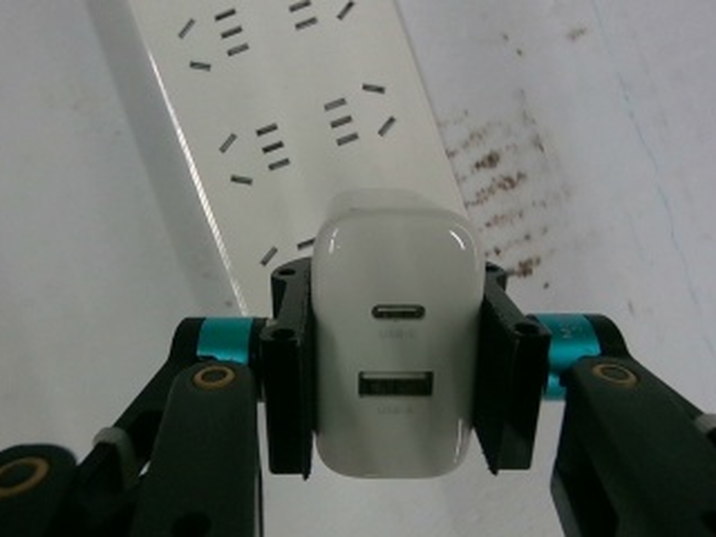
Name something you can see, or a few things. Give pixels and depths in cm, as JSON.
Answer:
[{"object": "white charger", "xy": [397, 345], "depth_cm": 9.0}, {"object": "strip", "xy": [296, 124], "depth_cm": 16.8}]

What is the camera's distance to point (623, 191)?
0.200 meters

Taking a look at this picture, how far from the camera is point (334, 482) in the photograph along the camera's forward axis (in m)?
0.205

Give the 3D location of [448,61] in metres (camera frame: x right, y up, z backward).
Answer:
(0.036, 0.083, -0.196)

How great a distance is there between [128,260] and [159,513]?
171 mm

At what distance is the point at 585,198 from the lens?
0.200 m

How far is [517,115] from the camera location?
19.8 centimetres

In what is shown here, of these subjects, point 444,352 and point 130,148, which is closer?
point 444,352

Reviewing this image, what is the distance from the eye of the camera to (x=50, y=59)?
0.192 m

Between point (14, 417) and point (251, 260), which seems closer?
point (251, 260)

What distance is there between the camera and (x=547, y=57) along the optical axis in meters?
0.197

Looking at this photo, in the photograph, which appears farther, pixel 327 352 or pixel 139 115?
pixel 139 115

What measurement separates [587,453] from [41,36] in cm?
23.6

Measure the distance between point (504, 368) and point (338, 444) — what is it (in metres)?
0.035

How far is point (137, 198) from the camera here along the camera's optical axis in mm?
196

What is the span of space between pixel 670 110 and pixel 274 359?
0.199 meters

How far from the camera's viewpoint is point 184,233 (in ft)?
0.648

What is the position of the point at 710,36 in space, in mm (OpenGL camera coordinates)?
(139, 91, -198)
